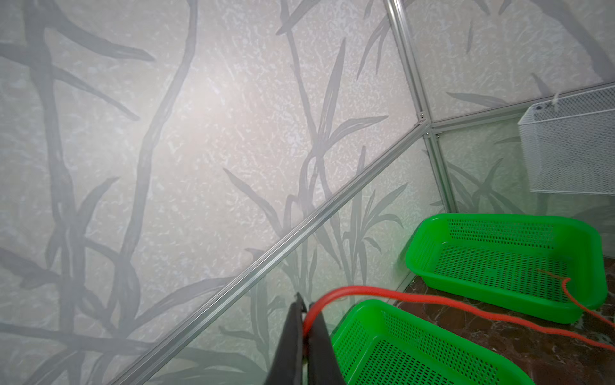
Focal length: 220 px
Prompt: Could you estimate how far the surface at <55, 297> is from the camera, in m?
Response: 0.340 meters

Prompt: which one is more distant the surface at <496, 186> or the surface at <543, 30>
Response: The surface at <496, 186>

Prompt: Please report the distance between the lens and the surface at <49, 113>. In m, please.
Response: 0.325 meters

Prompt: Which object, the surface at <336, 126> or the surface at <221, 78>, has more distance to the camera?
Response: The surface at <336, 126>

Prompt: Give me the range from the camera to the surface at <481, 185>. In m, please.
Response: 0.731 meters

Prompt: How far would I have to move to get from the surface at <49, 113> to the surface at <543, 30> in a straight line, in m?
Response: 0.934 meters

